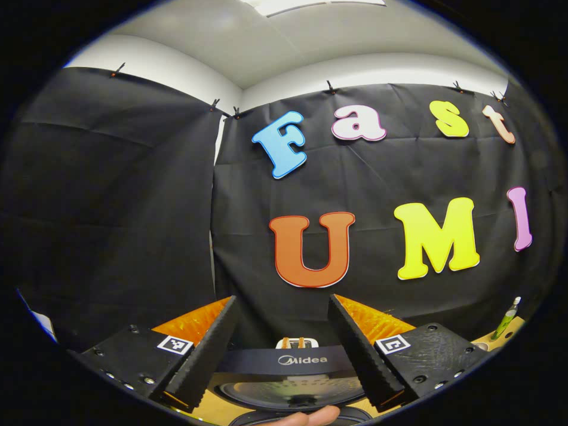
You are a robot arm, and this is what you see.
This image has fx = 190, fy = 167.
the spot at pixel (352, 202) distance to camera: 63.9 cm
the spot at pixel (238, 333) distance to camera: 63.4 cm
the spot at pixel (328, 154) distance to camera: 72.6 cm
the spot at pixel (218, 257) distance to camera: 72.0 cm
the spot at pixel (141, 192) distance to camera: 57.3 cm
the spot at pixel (261, 302) distance to camera: 62.8 cm
